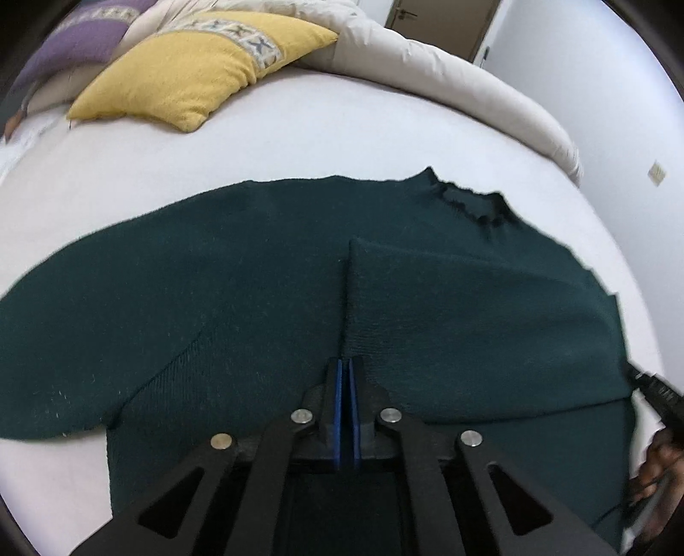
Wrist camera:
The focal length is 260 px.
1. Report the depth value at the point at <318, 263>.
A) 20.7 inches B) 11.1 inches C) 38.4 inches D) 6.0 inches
D
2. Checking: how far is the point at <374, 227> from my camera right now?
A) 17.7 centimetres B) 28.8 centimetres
A
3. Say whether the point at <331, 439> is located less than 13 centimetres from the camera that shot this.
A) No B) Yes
B
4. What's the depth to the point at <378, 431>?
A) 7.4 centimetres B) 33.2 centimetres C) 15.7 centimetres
A
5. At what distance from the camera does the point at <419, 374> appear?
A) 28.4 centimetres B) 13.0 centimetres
B
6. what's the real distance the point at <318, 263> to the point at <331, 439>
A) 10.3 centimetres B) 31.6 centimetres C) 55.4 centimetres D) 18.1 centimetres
A
